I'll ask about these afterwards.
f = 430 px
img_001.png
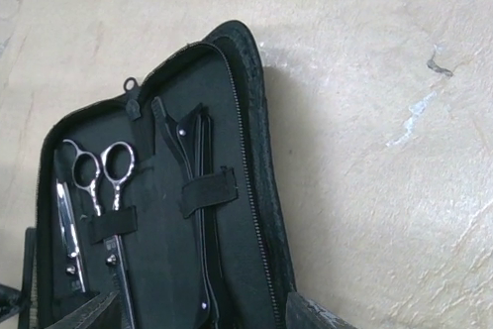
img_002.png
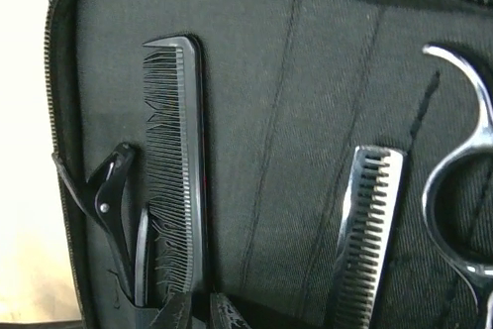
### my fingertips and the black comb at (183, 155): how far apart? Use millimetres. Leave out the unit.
51

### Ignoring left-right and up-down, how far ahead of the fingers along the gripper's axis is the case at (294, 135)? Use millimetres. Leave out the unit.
10

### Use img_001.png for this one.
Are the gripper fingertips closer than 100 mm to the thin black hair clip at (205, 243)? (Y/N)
Y.

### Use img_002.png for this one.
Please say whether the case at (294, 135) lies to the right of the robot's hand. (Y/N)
Y.

